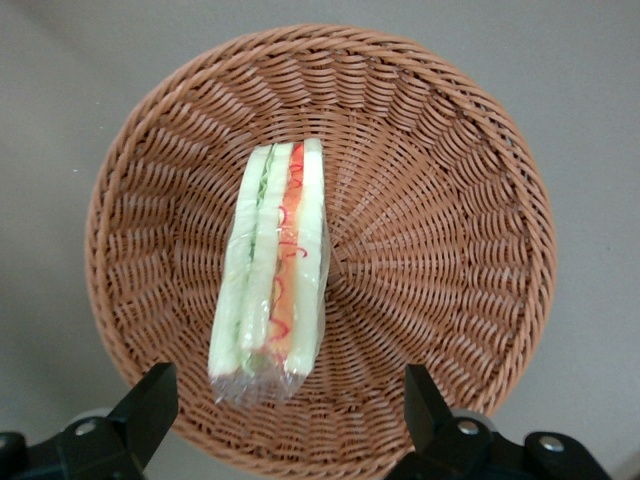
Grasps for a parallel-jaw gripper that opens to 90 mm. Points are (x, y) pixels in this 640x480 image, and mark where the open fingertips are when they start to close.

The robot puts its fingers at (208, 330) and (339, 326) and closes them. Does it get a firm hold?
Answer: Yes

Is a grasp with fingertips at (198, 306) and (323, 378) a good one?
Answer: Yes

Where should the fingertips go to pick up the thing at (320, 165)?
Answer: [[200, 322], [345, 318]]

